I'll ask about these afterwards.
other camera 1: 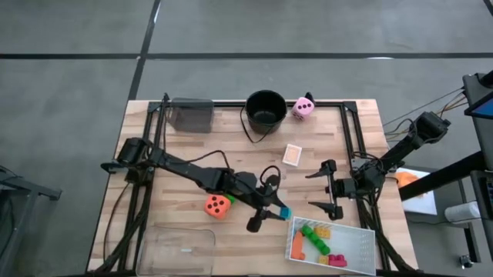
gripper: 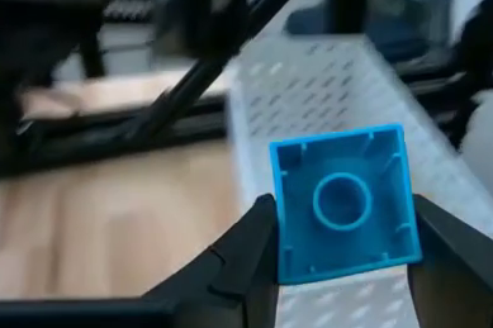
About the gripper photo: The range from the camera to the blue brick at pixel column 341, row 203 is 9.3 centimeters.
